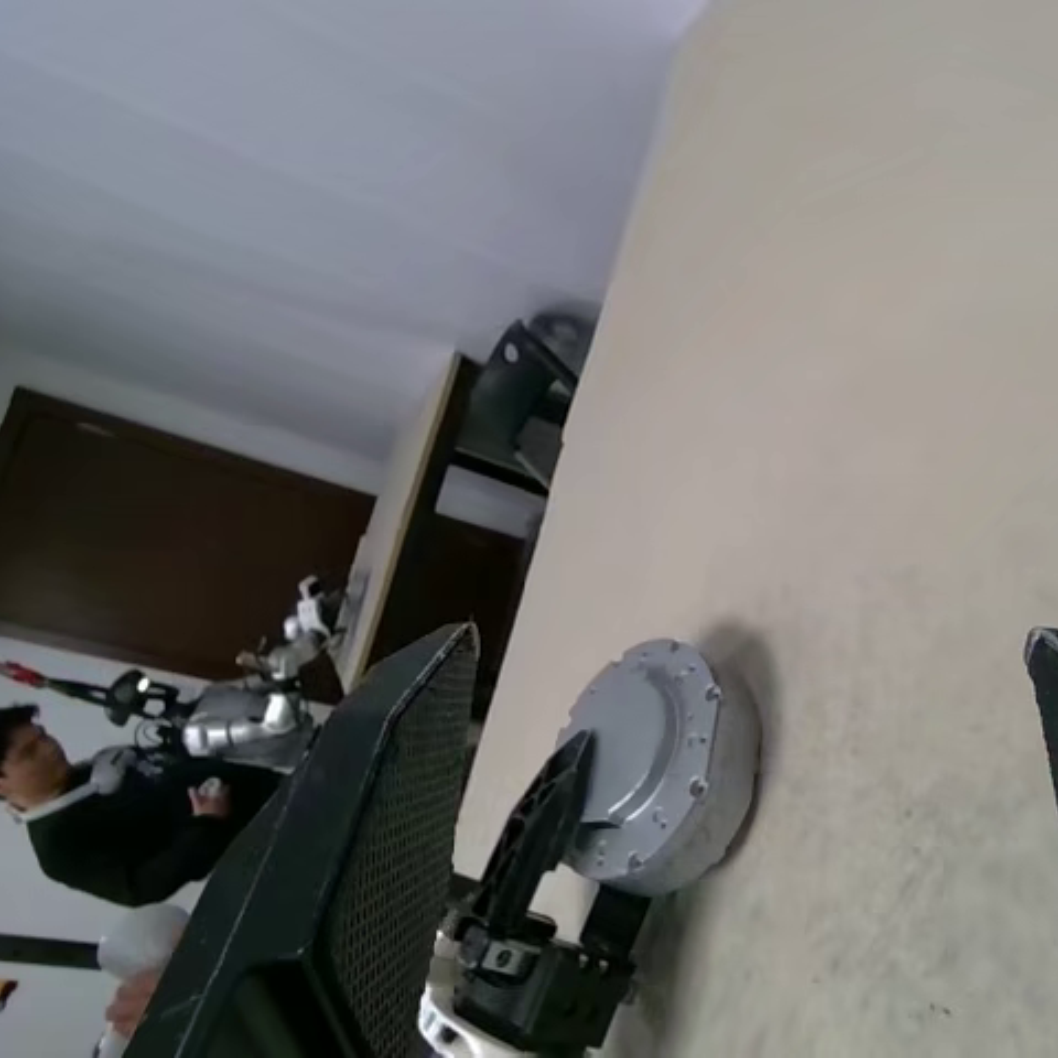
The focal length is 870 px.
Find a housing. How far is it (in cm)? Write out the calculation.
Position in the image: (655, 750)
Edges: (631, 891), (681, 642)
Size in the image = √((681 - 631)² + (891 - 642)²) = 254 px
Physical size ≈ 9.3 cm
Depth = focal length · physical size / size in the image = 870 · 9.3 / 254 = 31.9 cm
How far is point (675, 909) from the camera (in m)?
0.327
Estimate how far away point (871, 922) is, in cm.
24.3
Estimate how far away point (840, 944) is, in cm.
25.0
